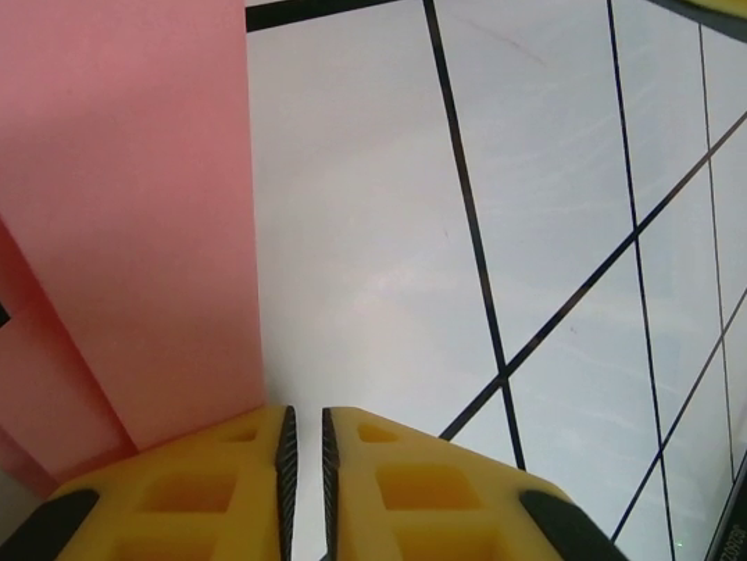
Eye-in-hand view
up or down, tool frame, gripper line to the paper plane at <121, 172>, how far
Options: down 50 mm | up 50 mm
up 50 mm
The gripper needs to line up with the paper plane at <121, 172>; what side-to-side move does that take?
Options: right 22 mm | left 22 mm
left 22 mm
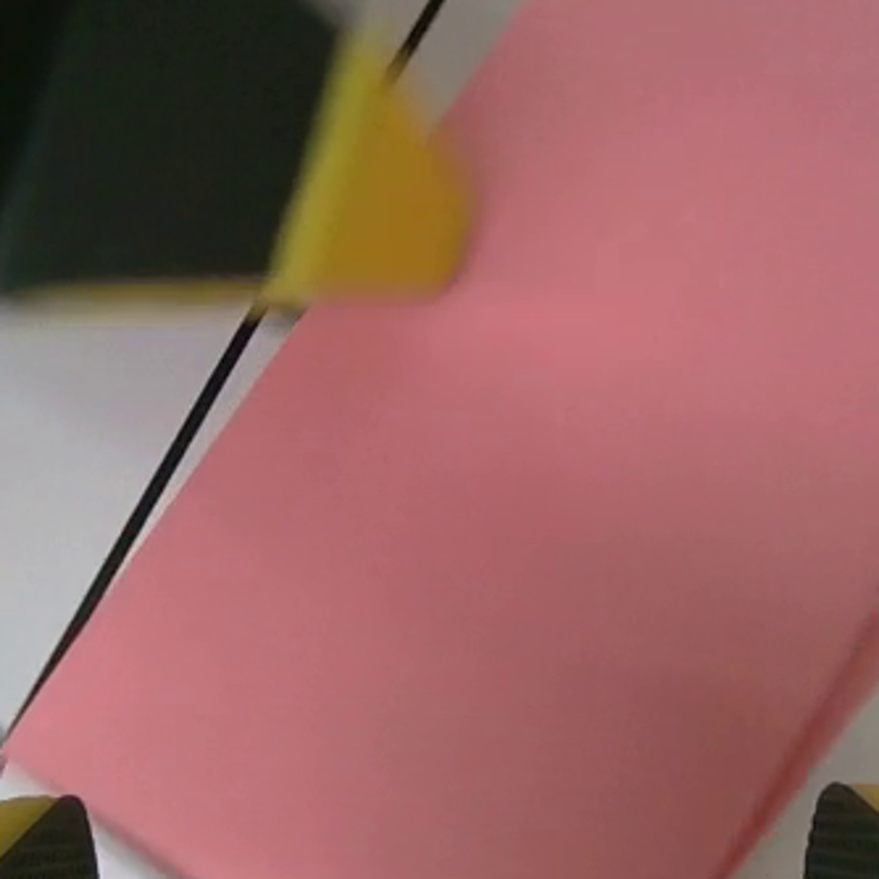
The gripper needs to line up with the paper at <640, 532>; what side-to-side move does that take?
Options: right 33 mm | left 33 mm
right 33 mm
